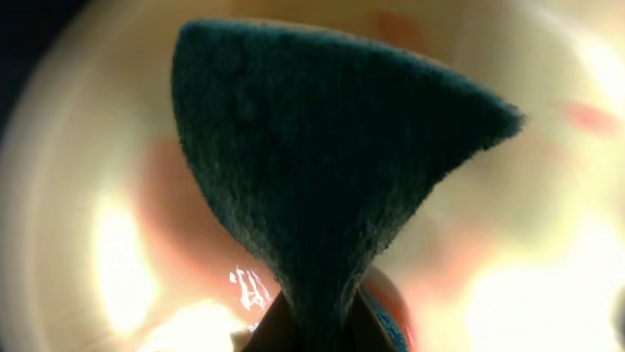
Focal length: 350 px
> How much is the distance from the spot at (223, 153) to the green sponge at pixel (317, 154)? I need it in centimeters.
roughly 2.1 cm
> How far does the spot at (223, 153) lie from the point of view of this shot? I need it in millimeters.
roughly 74 mm
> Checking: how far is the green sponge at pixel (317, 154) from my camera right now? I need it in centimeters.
roughly 6.7 cm
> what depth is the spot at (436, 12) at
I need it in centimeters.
roughly 9.0 cm
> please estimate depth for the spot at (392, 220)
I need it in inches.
roughly 2.9 in
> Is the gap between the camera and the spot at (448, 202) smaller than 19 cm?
yes
